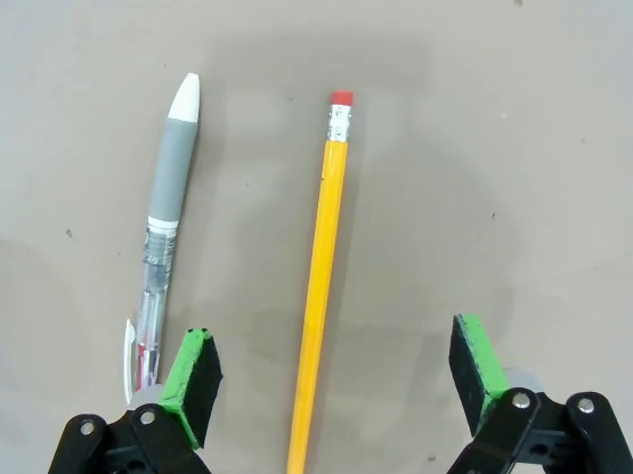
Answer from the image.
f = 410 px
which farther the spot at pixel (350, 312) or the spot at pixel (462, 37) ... spot at pixel (350, 312)
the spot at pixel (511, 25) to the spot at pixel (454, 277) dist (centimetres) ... 10.1
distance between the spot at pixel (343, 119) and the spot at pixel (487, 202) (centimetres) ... 6.2
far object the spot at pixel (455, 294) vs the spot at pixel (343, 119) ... spot at pixel (455, 294)
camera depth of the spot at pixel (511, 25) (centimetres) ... 13.0
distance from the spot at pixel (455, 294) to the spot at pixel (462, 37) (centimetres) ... 9.8
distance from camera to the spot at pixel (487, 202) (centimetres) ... 14.7
